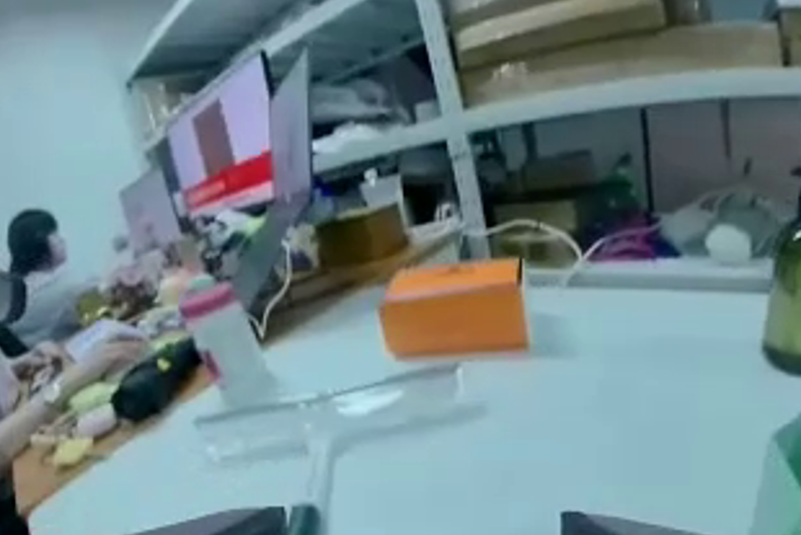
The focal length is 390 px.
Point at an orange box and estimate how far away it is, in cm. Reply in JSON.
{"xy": [456, 308], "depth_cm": 41.4}
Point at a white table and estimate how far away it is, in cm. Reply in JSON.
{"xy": [631, 412], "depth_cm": 29.4}
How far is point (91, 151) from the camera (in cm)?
193.0
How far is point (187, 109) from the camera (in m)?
1.073
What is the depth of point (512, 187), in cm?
122.3
